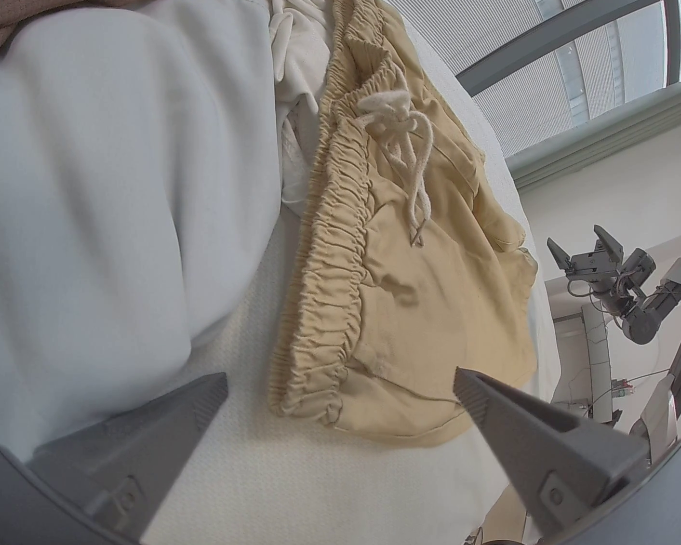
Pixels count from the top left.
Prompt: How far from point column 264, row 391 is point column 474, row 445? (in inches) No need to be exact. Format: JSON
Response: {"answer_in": 8}

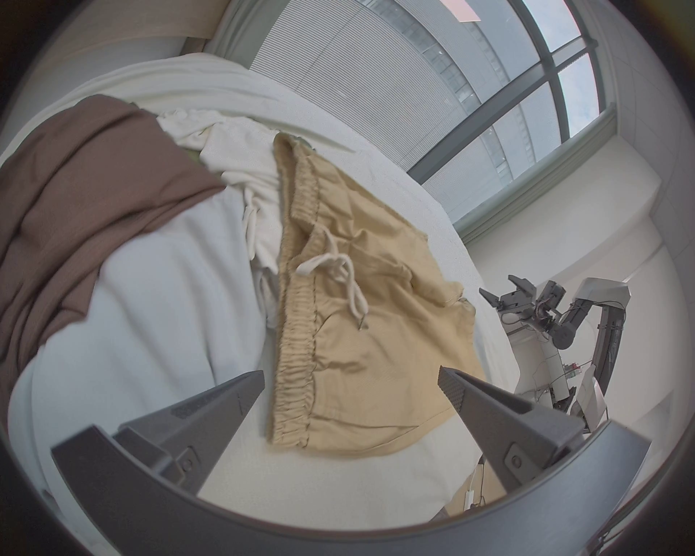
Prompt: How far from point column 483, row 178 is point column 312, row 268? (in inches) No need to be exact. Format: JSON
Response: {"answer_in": 76}

